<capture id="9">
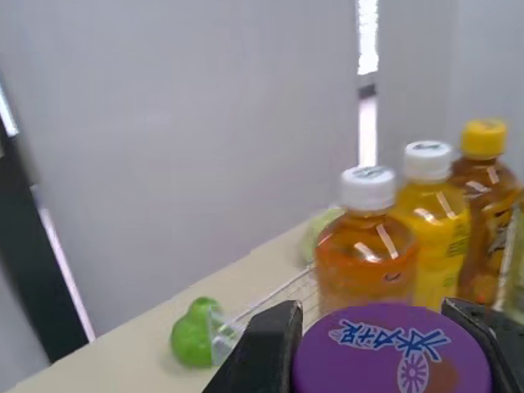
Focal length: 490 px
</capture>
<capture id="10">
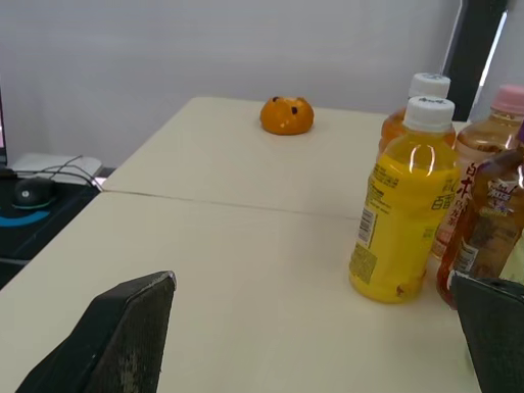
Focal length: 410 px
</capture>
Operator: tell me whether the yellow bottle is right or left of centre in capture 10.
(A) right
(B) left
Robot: A
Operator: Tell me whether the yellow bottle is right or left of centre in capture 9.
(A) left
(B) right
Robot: B
